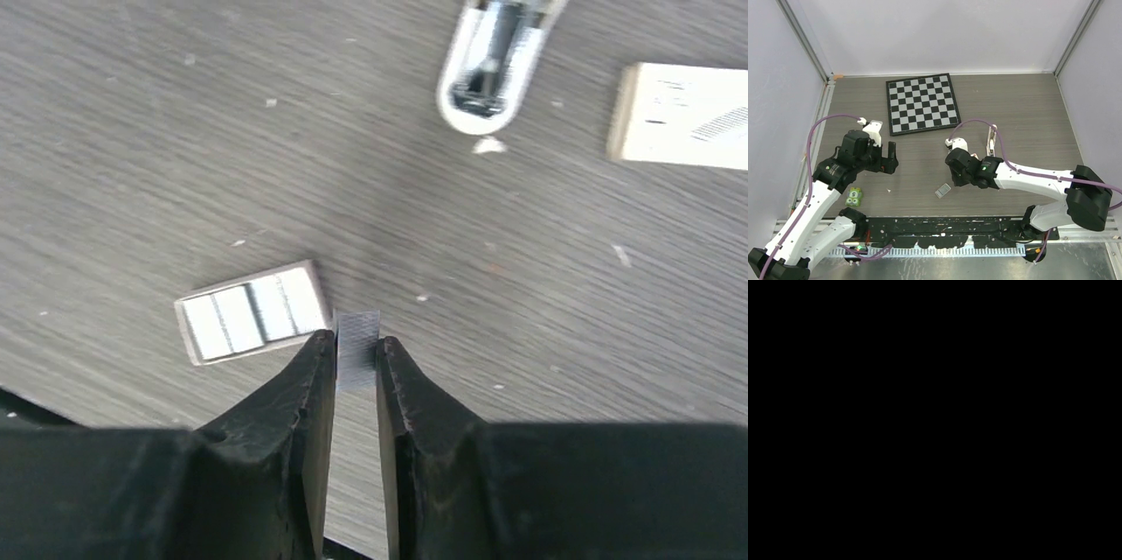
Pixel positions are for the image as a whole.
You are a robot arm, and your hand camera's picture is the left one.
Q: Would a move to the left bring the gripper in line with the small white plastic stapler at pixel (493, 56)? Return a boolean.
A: False
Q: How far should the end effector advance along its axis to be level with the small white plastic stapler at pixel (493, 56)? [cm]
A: Roughly 7.9 cm
